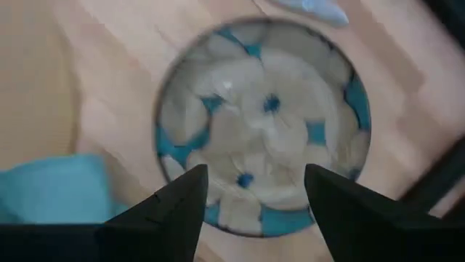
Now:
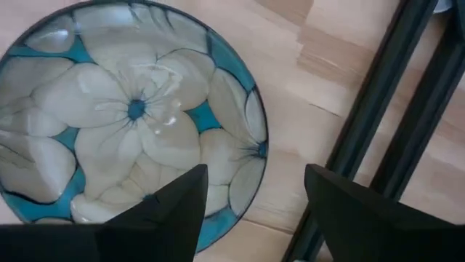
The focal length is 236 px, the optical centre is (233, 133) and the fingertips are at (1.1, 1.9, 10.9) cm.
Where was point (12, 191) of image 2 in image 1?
[162, 127]
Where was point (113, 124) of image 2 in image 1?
[250, 107]
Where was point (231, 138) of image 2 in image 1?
[330, 157]
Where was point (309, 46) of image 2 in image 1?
[409, 113]
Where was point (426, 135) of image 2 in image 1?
out of view
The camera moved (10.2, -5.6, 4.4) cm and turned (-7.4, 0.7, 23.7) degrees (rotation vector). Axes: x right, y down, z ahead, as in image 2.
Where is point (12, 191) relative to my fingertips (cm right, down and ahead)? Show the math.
In image 1: (162, 127)
Lens distortion: small
Without the rotation = (162, 127) rotated by (7.4, -0.7, -23.7) degrees = (156, 127)
Parallax in x = 156 - 12 = 144 px
Pixels from centre = 156 - 233 = -77 px
Depth = (focal length * move right - pixels from centre * move ahead) / parallax = (236 * 10.2 - (-77) * 4.4) / 144 = (2407.2 - (-338.8)) / 144 = 2746 / 144 = 19.1 cm
Right of the camera ≈ -18.1 cm
Down from the camera ≈ 4.7 cm
From the fingertips = (right, down, depth) - fingertips = (-18.1, 4.7, 19.1) - (1.1, 1.9, 10.9) = (-19.2, 2.8, 8.2) cm
Would closing now pinch that exact spot? no
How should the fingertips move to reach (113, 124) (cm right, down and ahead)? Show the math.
In image 1: (250, 107)
Lens distortion: small
Without the rotation = (250, 107) rotated by (7.4, -0.7, -23.7) degrees = (229, 72)
Parallax in x = 229 - 113 = 116 px
Pixels from centre = 229 - 233 = -4 px
Depth = (focal length * move right - pixels from centre * move ahead) / parallax = (236 * 10.2 - (-4) * 4.4) / 116 = (2407.2 - (-17.6)) / 116 = 2424.8 / 116 = 20.9 cm
Right of the camera = (x - centre x) * depth / focal length = (113 - 233) * 20.9 / 236 = -10.6 cm
Down from the camera = (y - centre y) * depth / focal length = (124 - 133) * 20.9 / 236 = -0.8 cm
From the fingertips = (right, down, depth) - fingertips = (-10.6, -0.8, 20.9) - (1.1, 1.9, 10.9) = (-11.7, -2.7, 10.0) cm
Would closing now pinch that exact spot? no
